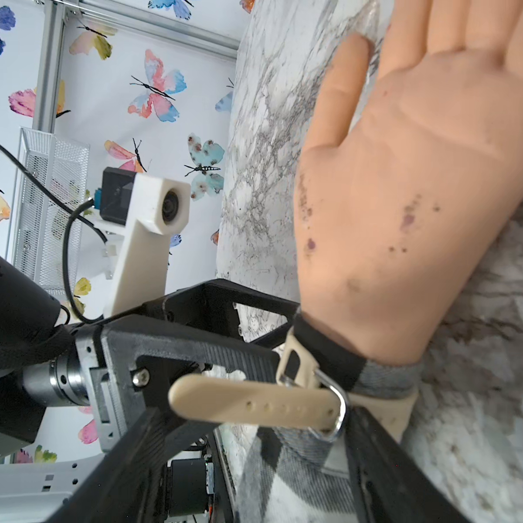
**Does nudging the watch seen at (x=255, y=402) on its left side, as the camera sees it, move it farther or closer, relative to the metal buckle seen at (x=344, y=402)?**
closer

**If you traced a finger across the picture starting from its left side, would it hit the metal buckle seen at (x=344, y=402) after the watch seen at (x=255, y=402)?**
yes

